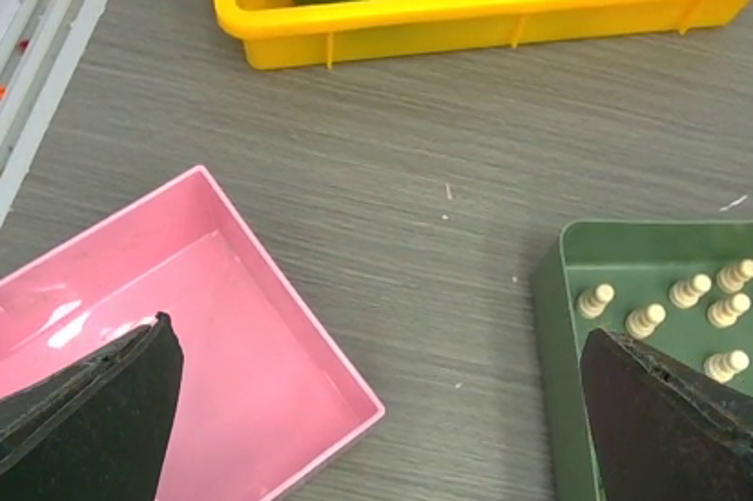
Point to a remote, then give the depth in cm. I'd need a view that shows the remote, and this one doesn't.
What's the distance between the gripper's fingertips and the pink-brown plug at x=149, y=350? I can't find the pink-brown plug in this picture.
Point to a pink box. x=247, y=379
